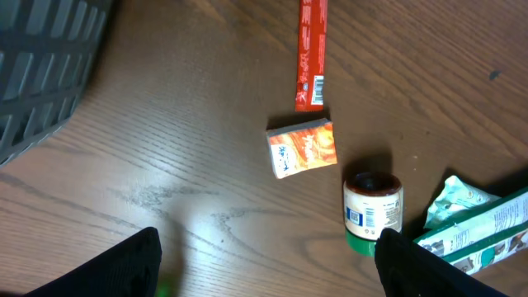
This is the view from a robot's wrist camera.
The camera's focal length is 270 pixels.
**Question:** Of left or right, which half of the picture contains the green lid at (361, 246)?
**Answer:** right

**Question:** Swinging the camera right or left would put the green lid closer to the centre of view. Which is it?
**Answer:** right

